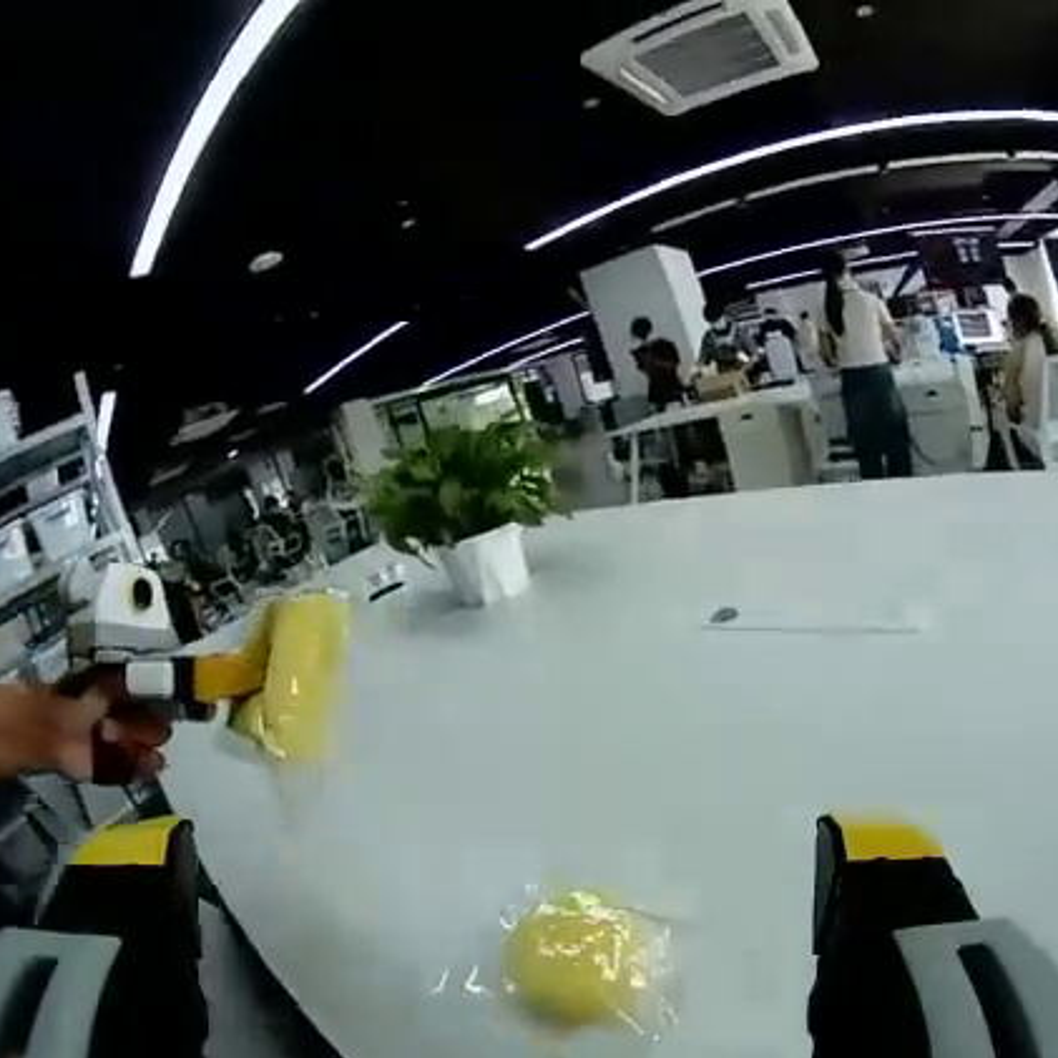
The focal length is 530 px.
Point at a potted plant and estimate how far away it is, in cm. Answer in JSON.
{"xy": [458, 496], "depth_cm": 82.3}
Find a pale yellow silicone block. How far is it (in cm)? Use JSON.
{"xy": [285, 717], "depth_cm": 24.0}
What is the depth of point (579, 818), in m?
0.39
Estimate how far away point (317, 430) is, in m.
5.64
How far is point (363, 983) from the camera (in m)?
0.28
